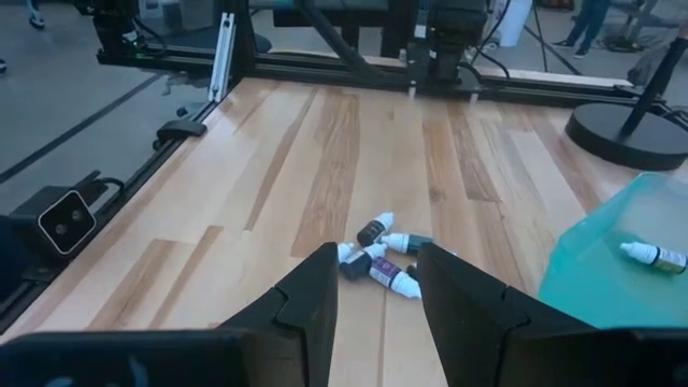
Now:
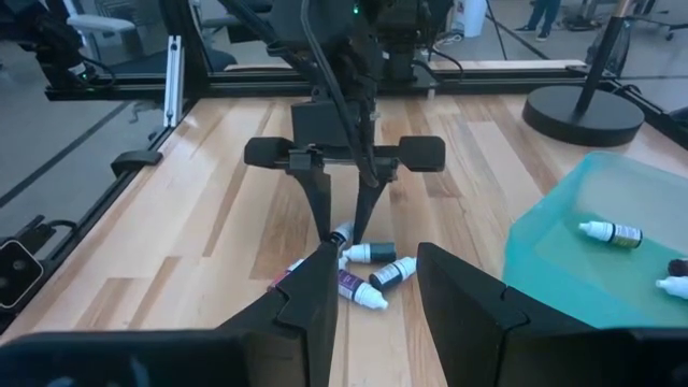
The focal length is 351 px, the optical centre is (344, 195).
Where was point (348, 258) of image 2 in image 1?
[387, 245]
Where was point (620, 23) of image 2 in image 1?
[684, 45]
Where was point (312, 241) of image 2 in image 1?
[351, 227]
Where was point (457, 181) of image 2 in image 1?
[496, 186]
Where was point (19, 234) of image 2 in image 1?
[79, 186]
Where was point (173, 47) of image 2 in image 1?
[226, 24]
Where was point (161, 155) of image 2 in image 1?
[206, 128]
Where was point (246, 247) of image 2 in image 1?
[287, 226]
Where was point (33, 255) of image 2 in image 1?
[88, 207]
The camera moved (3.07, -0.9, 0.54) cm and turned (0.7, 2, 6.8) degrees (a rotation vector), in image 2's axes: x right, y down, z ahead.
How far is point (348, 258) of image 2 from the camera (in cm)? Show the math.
Same point in image 1: (387, 245)
Lens distortion: small
With the camera's turn undone = (387, 245) rotated by (-0.7, -2, -6.8) degrees = (381, 244)
Parallax in x = 381 - 348 = 33 px
Pixels from centre = 381 - 344 = 37 px
Depth = (focal length * move right - pixels from centre * move ahead) / parallax = (351 * 3.07 - 37 * 0.54) / 33 = (1077.57 - 19.98) / 33 = 1057.59 / 33 = 32.0 cm
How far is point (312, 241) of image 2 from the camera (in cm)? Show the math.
Same point in image 1: (351, 227)
Lens distortion: small
With the camera's turn undone = (351, 227) rotated by (-0.7, -2, -6.8) degrees = (343, 231)
Parallax in x = 343 - 312 = 31 px
Pixels from centre = 343 - 344 = -1 px
Depth = (focal length * move right - pixels from centre * move ahead) / parallax = (351 * 3.07 - (-1) * 0.54) / 31 = (1077.57 - (-0.54)) / 31 = 1078.11 / 31 = 34.8 cm
